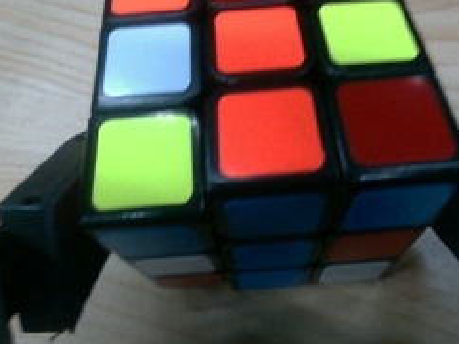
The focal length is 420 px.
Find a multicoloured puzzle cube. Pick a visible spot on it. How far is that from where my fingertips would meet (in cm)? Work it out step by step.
Where the fingertips would meet: pixel (267, 155), depth ≈ 11.2 cm
Multicoloured puzzle cube: pixel (276, 159), depth ≈ 5.5 cm
Forward = object depth − fingertip depth = 5.5 − 11.2 = -5.7 cm
Right of the fingertips ≈ -0.3 cm
Down from the fingertips ≈ -0.3 cm
Distance = √(forward² + right² + down²) = √((-5.7)² + (-0.3)² + (-0.3)²) = 5.7 cm
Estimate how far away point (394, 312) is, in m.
0.101
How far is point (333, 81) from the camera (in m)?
0.061
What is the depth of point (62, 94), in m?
0.140
